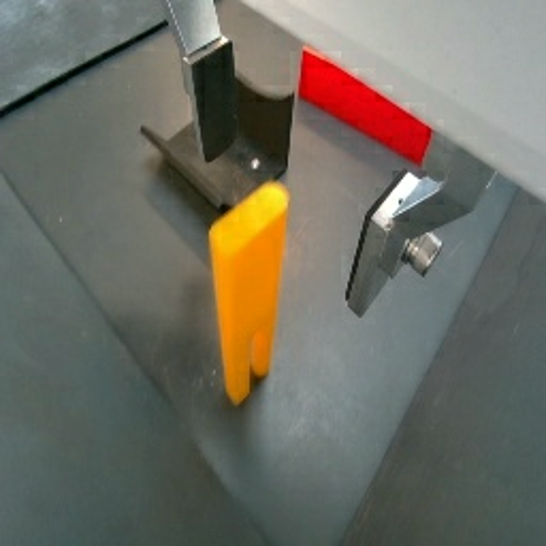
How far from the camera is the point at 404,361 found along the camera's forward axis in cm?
28.8

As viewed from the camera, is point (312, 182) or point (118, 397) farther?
point (312, 182)

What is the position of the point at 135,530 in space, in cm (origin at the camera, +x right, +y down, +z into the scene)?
(-7.1, 10.4, 17.7)

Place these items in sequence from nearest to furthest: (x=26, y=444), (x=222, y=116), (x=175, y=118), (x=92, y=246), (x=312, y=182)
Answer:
(x=222, y=116) < (x=26, y=444) < (x=92, y=246) < (x=312, y=182) < (x=175, y=118)

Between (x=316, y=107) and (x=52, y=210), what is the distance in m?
0.324

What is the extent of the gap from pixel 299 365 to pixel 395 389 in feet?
0.266

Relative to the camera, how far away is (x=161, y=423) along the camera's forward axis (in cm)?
23.6

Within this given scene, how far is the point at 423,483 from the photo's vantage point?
0.706ft

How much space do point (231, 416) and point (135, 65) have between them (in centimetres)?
39.3

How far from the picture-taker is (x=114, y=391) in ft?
0.762

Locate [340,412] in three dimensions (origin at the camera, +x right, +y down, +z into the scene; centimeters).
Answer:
(5.9, 8.4, 26.7)

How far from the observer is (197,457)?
23.4cm

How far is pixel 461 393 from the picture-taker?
242 millimetres

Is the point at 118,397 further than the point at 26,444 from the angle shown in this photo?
Yes

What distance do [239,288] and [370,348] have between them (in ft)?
0.562

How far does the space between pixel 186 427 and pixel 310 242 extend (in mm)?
177

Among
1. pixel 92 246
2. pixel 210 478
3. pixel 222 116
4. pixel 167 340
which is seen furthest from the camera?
pixel 92 246

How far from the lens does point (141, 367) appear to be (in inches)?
10.84

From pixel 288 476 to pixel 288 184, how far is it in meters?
0.228

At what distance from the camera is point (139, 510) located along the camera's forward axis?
0.609ft

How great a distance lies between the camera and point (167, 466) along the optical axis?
21.6 centimetres

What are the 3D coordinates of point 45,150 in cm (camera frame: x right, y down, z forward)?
(-25.5, -10.6, 38.0)
